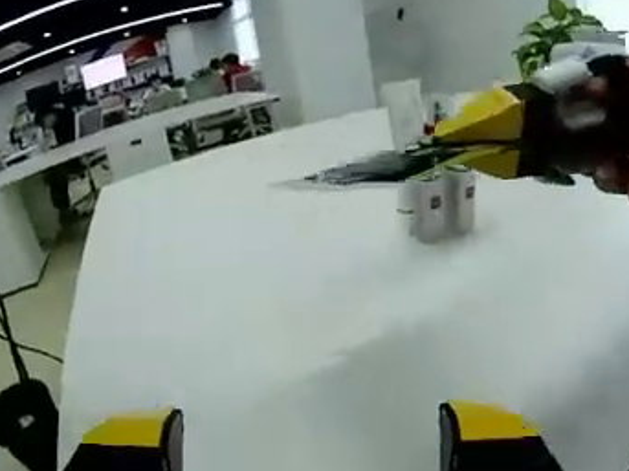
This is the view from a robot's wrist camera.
From where this photo was taken, how far away is the surface at (320, 85)?
(A) 5.6 feet
(B) 9.3 feet
Answer: B
From where this photo was taken, how far away is the white table at (252, 319)?
(A) 5.4 feet
(B) 2.5 feet
(C) 1.2 feet
(D) 0.6 feet
Answer: C
From where this photo was taken, how far away is the surface at (213, 248)?
(A) 1.7 feet
(B) 0.8 feet
(C) 3.6 feet
(D) 7.7 feet
Answer: A
From where this photo was taken, how far away is the surface at (68, 292)?
(A) 14.3 feet
(B) 6.8 feet
Answer: B
From where this photo was taken, how far away is the surface at (41, 105)?
(A) 9.7 feet
(B) 13.6 feet
Answer: B
From where this photo was taken, how far away is the surface at (343, 127)?
(A) 1.5 feet
(B) 1.0 feet
(C) 3.7 feet
(D) 2.4 feet
Answer: C
Can you tell if the surface at (79, 44) is closer to the camera than the surface at (362, 143)?
(A) No
(B) Yes
Answer: A
Distance, the surface at (343, 127) to the surface at (68, 292)?
(A) 6.6 feet
(B) 3.6 feet
Answer: A
